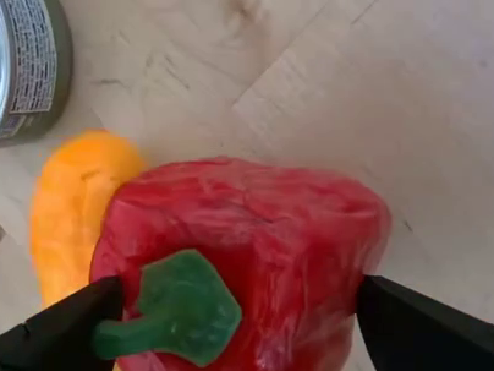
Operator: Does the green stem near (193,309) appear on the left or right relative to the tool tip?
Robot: Left.
